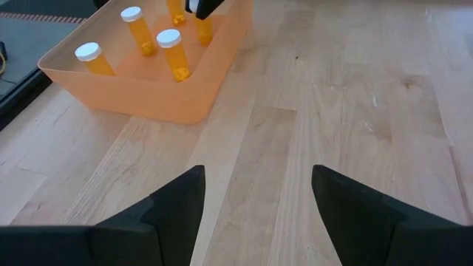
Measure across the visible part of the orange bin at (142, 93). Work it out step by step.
Real size ≈ 21.0 cm
Edges: (39, 61), (231, 61)
Size in pixels = 231 - 39 = 192 px
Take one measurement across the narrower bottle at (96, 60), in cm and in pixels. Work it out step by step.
Real size ≈ 2.2 cm
Edges: (86, 67), (103, 57)
Size in pixels = √((103 - 86)² + (67 - 57)²) = 20 px
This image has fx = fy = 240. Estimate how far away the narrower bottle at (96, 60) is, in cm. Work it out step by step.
Distance = focal length × real size / size in pixels = 240 × 2.2 / 20 = 26.4 cm
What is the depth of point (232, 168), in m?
0.23
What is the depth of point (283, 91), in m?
0.28
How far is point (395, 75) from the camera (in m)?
0.28
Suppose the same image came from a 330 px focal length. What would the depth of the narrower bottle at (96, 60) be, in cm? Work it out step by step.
Distance = focal length × real size / size in pixels = 330 × 2.2 / 20 = 36.3 cm
